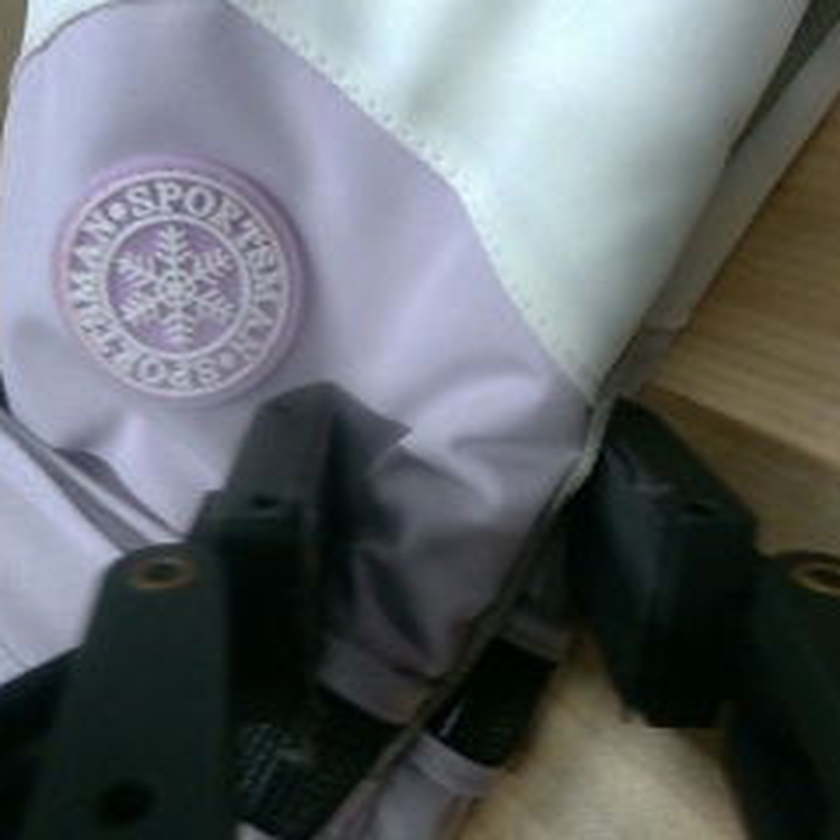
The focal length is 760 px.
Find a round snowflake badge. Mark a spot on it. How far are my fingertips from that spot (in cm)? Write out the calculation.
Where the fingertips would meet: pixel (433, 463), depth ≈ 11.2 cm
Round snowflake badge: pixel (176, 271), depth ≈ 8.8 cm
Forward = object depth − fingertip depth = 8.8 − 11.2 = -2.4 cm
Right of the fingertips ≈ -3.1 cm
Down from the fingertips ≈ -2.4 cm
Distance = √(forward² + right² + down²) = √((-2.4)² + (-3.1)² + (-2.4)²) = 4.6 cm
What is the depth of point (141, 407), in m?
0.093
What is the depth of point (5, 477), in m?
0.093
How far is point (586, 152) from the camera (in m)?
0.081
